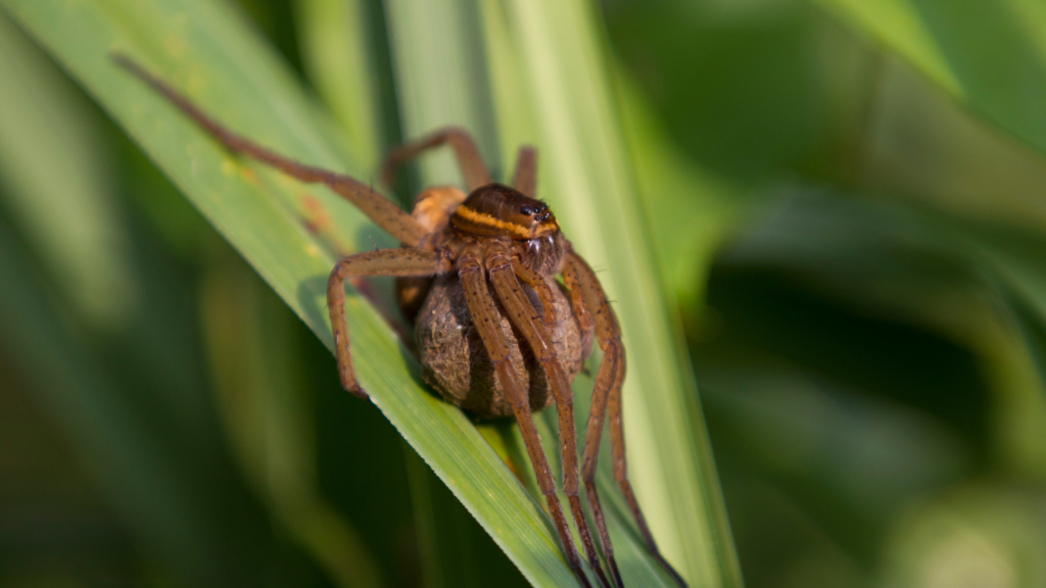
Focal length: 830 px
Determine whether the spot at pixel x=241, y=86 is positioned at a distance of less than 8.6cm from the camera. yes
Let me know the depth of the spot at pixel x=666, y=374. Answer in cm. 5.5cm
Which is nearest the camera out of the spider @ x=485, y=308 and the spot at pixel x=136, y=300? the spider @ x=485, y=308
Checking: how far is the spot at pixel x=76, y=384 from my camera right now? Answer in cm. 6.9cm
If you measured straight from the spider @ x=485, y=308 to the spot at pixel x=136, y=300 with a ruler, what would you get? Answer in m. 0.040m
